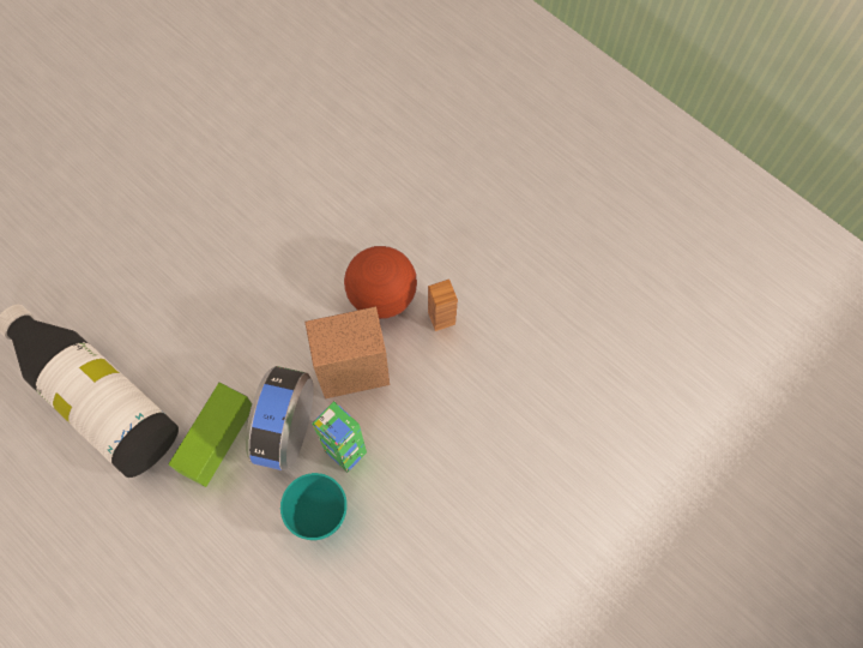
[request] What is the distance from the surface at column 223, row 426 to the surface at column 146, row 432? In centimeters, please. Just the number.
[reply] 6
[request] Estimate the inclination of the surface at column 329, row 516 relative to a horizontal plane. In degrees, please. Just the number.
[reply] 0
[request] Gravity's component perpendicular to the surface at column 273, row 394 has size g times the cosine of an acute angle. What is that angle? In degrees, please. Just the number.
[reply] 12
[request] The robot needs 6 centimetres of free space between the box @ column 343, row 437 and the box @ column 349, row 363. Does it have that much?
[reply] No.
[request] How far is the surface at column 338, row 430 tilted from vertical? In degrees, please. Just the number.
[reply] 90
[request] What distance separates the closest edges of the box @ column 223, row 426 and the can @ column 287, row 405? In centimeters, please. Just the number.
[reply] 2
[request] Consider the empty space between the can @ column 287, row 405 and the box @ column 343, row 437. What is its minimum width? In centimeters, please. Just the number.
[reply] 2
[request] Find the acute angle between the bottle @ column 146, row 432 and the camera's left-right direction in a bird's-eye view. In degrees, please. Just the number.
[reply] 41
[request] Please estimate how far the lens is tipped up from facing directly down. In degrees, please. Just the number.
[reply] 21
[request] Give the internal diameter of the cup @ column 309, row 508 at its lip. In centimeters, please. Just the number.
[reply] 5
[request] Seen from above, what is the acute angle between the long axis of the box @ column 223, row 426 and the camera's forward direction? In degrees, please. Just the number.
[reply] 26
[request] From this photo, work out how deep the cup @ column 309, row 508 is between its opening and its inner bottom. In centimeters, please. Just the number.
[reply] 3
